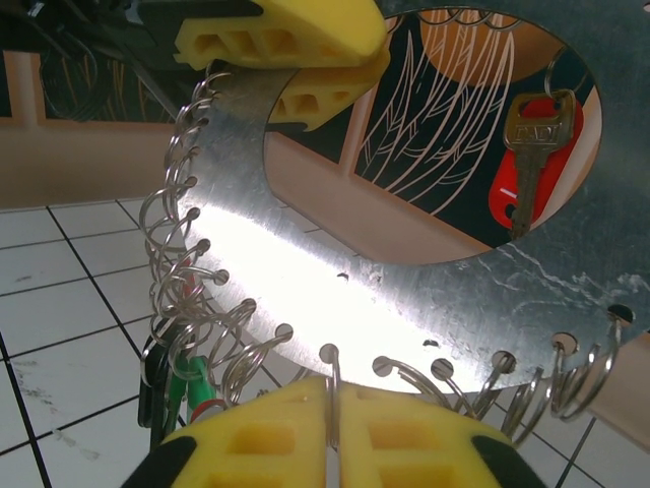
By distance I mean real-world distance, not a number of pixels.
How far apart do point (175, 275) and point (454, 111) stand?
1.862 feet

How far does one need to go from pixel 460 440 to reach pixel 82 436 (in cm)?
36.0

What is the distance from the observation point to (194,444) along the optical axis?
0.06 m

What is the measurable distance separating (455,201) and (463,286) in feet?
1.82

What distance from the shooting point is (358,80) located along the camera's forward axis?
127mm

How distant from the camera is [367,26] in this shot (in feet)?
0.38

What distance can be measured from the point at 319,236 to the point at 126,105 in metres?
0.41

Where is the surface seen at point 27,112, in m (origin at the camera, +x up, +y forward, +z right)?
(0.207, 0.605, -0.452)

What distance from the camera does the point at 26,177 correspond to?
0.64 meters

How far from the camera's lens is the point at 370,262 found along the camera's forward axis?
0.290 feet

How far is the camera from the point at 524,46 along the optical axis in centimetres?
50.2

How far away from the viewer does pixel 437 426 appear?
6.7cm

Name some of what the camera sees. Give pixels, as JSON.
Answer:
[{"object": "small split ring", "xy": [334, 375]}]

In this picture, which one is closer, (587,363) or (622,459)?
(587,363)

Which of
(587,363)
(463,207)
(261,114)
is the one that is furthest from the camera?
(463,207)

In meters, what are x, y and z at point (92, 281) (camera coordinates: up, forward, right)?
(-0.040, 0.488, -0.284)

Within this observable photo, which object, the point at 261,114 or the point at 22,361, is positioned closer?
the point at 261,114

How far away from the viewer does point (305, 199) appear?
844 millimetres
